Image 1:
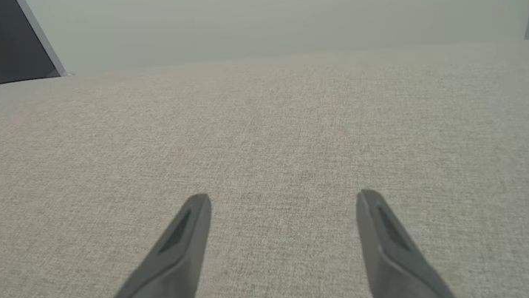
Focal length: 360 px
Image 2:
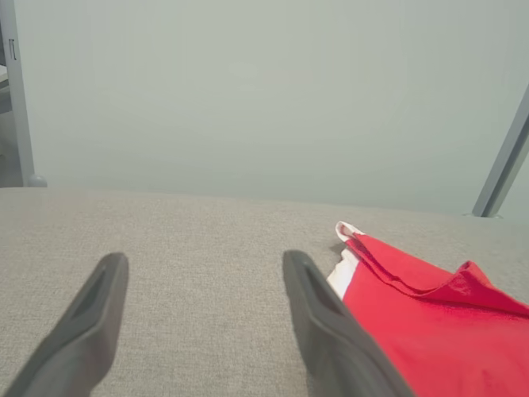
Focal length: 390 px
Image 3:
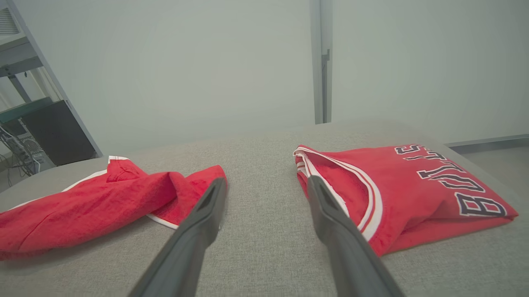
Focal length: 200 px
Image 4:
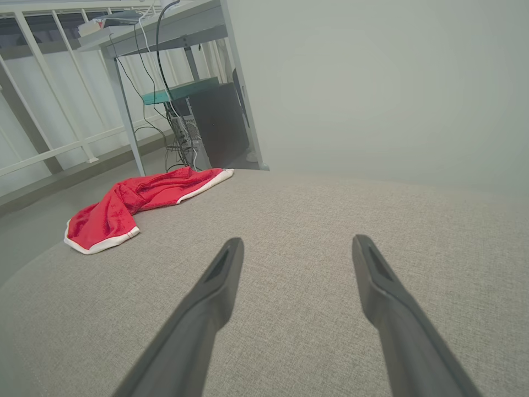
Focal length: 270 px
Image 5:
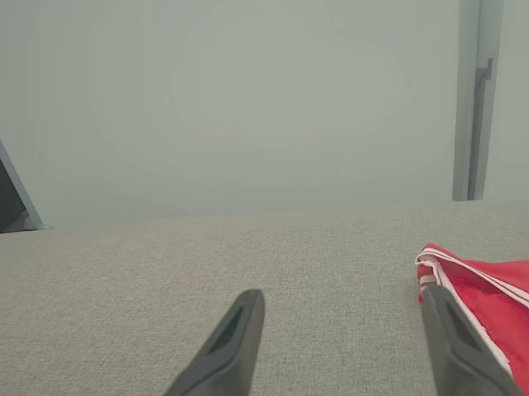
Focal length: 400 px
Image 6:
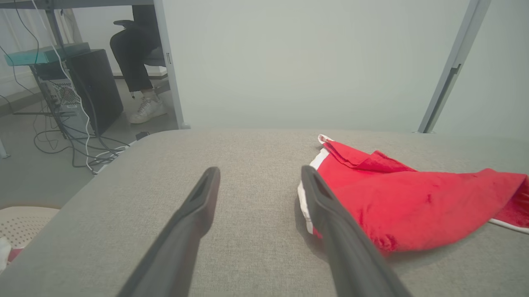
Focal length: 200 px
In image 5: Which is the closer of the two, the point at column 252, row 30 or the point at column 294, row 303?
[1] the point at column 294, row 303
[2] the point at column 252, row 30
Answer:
[1]
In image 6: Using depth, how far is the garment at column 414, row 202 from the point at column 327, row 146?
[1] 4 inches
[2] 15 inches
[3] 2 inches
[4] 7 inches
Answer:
[4]
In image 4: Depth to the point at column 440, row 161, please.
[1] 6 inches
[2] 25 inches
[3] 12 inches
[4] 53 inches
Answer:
[2]
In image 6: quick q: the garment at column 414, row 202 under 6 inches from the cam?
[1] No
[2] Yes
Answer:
[1]
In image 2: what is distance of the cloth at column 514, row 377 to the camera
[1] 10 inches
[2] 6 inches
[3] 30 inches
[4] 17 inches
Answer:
[1]
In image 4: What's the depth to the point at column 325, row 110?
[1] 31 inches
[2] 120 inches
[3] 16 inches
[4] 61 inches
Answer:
[1]
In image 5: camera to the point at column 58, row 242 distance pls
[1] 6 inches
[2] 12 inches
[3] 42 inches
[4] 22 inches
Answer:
[4]
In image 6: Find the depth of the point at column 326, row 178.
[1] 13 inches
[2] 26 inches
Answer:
[1]
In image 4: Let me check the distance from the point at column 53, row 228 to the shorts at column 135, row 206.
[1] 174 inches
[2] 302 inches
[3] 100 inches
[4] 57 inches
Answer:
[4]
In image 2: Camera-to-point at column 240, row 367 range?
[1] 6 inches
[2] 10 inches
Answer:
[2]
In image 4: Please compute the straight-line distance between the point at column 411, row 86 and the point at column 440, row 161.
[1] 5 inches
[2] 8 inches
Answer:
[2]
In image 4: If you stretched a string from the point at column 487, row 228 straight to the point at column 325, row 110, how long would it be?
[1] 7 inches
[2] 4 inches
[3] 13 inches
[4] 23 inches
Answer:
[4]
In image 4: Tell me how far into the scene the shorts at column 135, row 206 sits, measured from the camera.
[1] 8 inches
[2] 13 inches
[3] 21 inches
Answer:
[3]
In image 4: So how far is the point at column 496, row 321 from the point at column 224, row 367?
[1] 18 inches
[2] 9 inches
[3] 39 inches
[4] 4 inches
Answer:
[2]
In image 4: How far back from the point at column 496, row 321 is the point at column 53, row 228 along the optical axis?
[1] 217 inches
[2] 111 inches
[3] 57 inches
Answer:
[3]
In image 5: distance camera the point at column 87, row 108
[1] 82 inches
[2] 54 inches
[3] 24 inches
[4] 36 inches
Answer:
[4]
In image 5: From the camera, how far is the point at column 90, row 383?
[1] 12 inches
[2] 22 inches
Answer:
[1]
